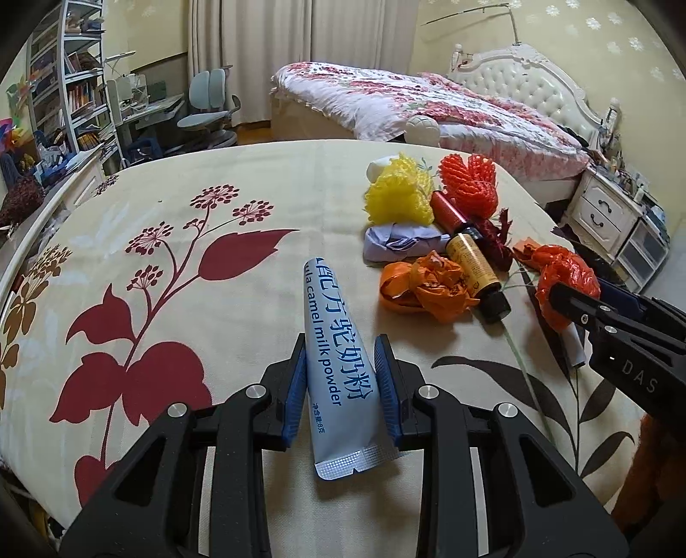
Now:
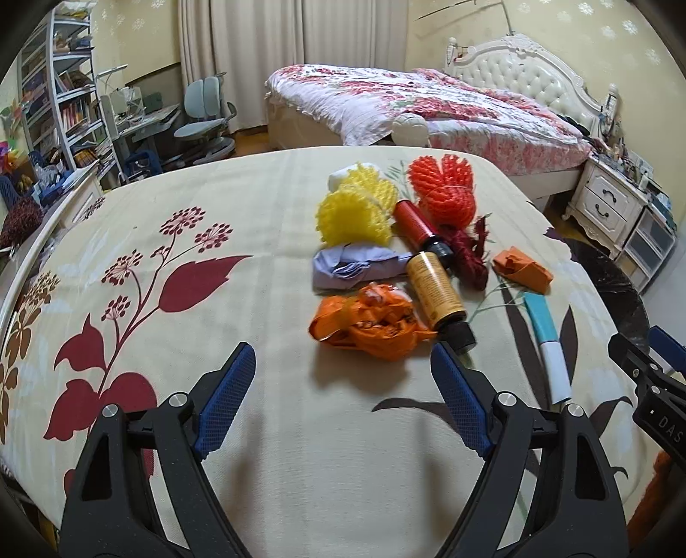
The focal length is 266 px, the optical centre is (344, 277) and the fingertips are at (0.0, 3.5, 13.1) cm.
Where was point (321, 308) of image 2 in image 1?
[387, 272]
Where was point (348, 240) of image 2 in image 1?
[395, 219]
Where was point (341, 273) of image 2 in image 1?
[394, 246]
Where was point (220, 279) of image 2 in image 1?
[268, 249]
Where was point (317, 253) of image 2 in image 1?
[367, 230]
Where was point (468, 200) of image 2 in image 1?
[493, 194]
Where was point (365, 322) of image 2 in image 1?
[430, 283]
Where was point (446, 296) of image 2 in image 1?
[485, 270]
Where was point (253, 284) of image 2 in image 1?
[305, 255]
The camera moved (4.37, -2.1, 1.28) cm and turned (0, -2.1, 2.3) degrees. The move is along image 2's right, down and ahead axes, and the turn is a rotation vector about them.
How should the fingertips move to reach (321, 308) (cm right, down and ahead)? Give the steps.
Same point in image 1: (387, 272)
Lens distortion: small
Corrected for the turn = (387, 272) rotated by (0, 2.1, -2.3) degrees = (397, 270)
Disparity in x = 397 - 321 = 76 px
Pixels from centre = 397 - 344 = 53 px
Depth = (focal length * move right - pixels from centre * move ahead) / disparity = (266 * 4.37 - 53 * 1.28) / 76 = (1162.42 - 67.84) / 76 = 1094.58 / 76 = 14.4 cm
Right of the camera = (x - centre x) * depth / focal length = (321 - 344) * 14.4 / 266 = -1.2 cm
Down from the camera = (y - centre y) * depth / focal length = (308 - 277) * 14.4 / 266 = 1.7 cm
From the fingertips = (right, down, depth) - fingertips = (-1.2, 1.7, 14.4) - (0.0, 3.5, 13.1) = (-1.2, -1.8, 1.3) cm
Between the fingers? no
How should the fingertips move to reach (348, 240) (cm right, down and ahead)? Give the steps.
Same point in image 1: (395, 219)
Lens distortion: small
Corrected for the turn = (395, 219) rotated by (0, 2.1, -2.3) degrees = (403, 216)
Disparity in x = 403 - 348 = 55 px
Pixels from centre = 403 - 344 = 59 px
Depth = (focal length * move right - pixels from centre * move ahead) / disparity = (266 * 4.37 - 59 * 1.28) / 55 = (1162.42 - 75.52) / 55 = 1086.9 / 55 = 19.8 cm
Right of the camera = (x - centre x) * depth / focal length = (348 - 344) * 19.8 / 266 = 0.3 cm
Down from the camera = (y - centre y) * depth / focal length = (240 - 277) * 19.8 / 266 = -2.8 cm
From the fingertips = (right, down, depth) - fingertips = (0.3, -2.8, 19.8) - (0.0, 3.5, 13.1) = (0.3, -6.3, 6.7) cm
Between the fingers? no
